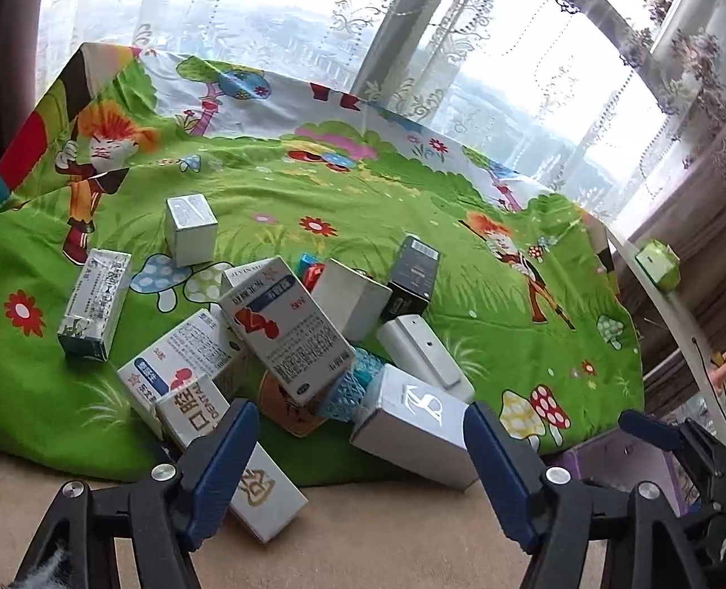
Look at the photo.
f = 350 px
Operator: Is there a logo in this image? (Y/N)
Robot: Y
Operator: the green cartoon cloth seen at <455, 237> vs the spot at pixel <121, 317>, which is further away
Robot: the green cartoon cloth seen at <455, 237>
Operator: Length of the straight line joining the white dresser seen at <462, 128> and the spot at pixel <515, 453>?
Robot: I don't see a white dresser.
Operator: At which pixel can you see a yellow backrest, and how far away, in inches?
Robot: I can't see the yellow backrest here.
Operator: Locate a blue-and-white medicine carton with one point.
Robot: <286, 329>
